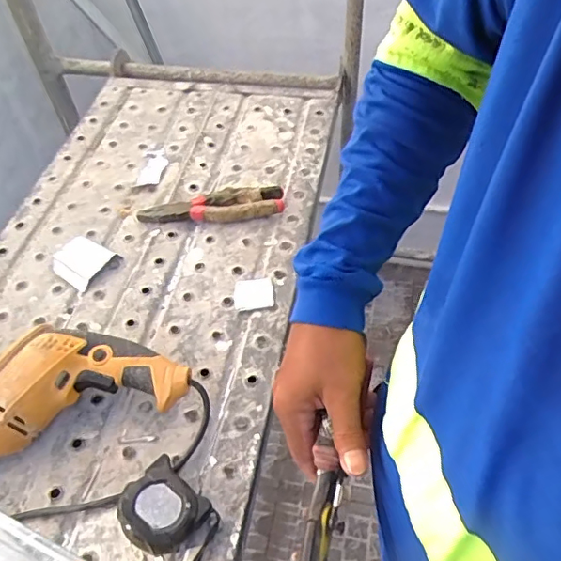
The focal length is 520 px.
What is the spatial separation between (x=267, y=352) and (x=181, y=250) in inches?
8.02

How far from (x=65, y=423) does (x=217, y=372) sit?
16.0 centimetres

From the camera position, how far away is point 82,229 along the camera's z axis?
2.382ft

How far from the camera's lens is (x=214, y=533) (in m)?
0.454

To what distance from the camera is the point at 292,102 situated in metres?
0.904

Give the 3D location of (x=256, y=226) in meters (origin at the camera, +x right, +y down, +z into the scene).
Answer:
(-0.033, -0.071, 0.713)

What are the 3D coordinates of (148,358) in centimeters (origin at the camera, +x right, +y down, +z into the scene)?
(-12.9, 7.7, 51.2)

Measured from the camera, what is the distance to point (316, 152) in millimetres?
816

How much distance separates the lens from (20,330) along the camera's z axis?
0.614 meters

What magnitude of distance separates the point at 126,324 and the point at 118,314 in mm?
24

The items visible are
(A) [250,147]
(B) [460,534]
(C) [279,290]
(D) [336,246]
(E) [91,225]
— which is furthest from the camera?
(A) [250,147]

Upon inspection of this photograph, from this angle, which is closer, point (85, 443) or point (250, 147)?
point (85, 443)

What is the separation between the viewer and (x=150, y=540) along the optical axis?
0.421 meters

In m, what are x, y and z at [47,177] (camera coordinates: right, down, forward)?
(-0.351, -0.154, 0.806)

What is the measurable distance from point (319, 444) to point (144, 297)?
0.350 m

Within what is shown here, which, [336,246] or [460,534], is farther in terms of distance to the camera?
[336,246]

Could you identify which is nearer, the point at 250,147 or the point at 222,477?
the point at 222,477

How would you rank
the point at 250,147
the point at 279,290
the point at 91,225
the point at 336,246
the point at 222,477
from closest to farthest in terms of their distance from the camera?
the point at 336,246 → the point at 222,477 → the point at 279,290 → the point at 91,225 → the point at 250,147

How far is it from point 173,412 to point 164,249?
0.807ft

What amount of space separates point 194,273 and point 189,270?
0.037 feet

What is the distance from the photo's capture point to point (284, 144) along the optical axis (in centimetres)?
83.5

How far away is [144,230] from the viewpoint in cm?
71.7

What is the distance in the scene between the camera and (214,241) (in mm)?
699
